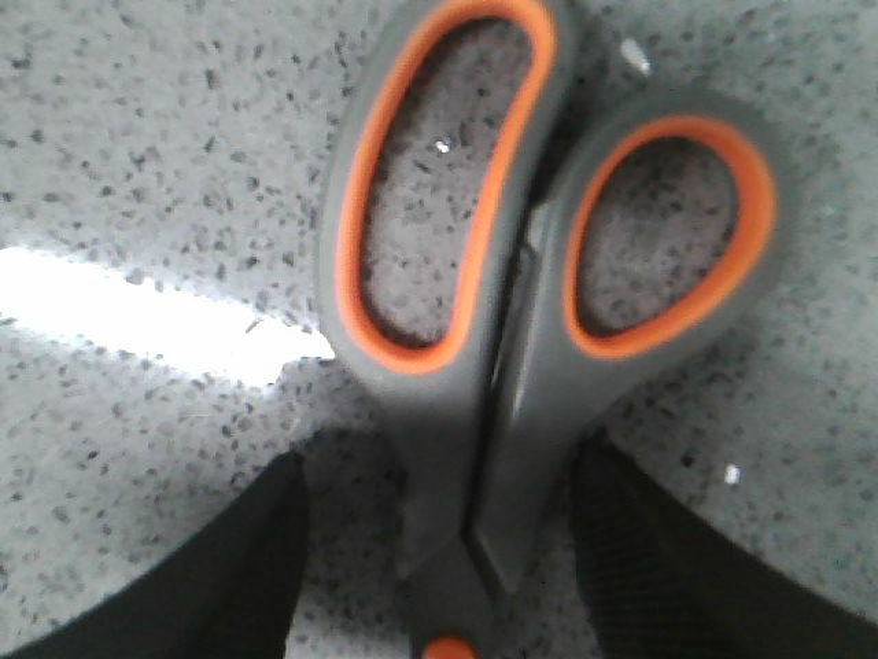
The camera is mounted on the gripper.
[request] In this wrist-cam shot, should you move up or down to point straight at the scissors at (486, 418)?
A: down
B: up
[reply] B
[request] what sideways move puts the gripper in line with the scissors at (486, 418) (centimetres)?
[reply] 0.7 centimeters to the right
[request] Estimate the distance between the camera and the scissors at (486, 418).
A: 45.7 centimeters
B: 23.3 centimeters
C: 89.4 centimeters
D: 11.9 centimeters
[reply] D
